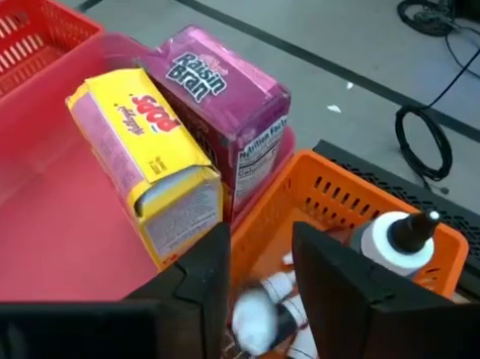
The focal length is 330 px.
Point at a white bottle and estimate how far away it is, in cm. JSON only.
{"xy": [397, 243], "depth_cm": 13.8}
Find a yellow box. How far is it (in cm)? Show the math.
Pixel: (151, 179)
Endpoints: (112, 180), (192, 135)
Size in the image = sqrt((192 - 112)**2 + (180 - 135)**2) = 92 px
Real size ~ 3.6 cm
Depth = focal length * real size / size in the image = 330 * 3.6 / 92 = 12.9 cm
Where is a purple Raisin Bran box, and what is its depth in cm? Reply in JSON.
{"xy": [226, 91], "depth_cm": 14.8}
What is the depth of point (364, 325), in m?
0.061
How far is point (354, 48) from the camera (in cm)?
163.3
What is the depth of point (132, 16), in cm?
174.9
